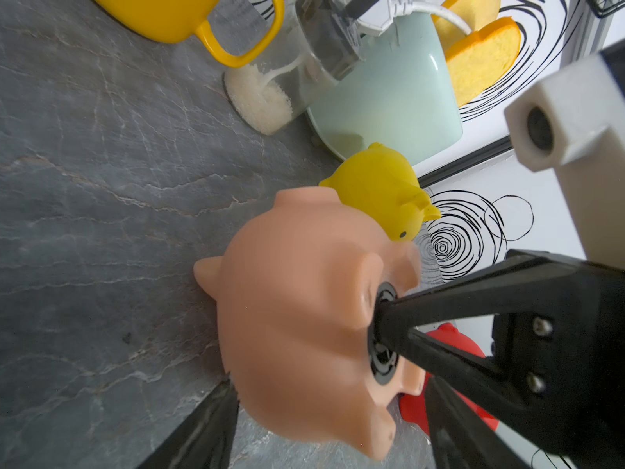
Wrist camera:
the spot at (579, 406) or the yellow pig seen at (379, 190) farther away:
the yellow pig seen at (379, 190)
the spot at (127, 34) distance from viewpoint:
177 mm
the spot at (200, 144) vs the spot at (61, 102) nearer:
the spot at (61, 102)
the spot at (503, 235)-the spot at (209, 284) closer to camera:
the spot at (209, 284)
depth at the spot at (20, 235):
111 mm
